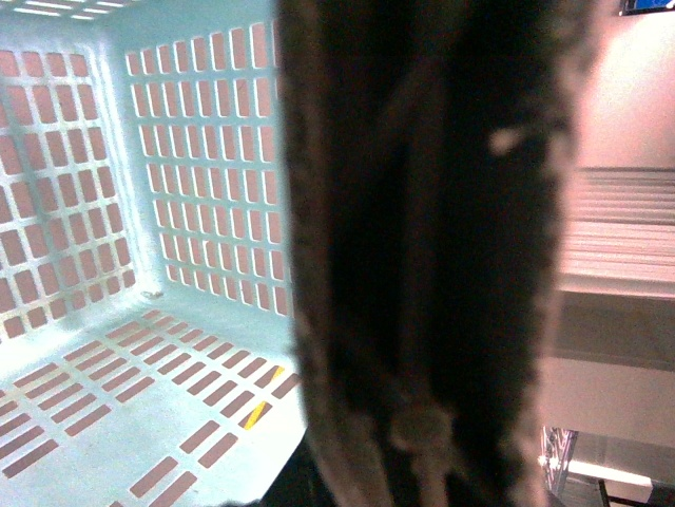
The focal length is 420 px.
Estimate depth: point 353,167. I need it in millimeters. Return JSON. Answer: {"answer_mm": 63}
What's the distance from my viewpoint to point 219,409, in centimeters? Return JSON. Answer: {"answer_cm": 24.2}
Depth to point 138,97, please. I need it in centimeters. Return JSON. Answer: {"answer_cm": 27.7}
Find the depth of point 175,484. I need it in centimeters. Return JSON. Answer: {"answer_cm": 20.6}
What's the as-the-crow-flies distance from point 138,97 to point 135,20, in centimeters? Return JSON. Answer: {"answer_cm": 4.6}
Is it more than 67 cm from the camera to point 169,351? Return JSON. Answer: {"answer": false}
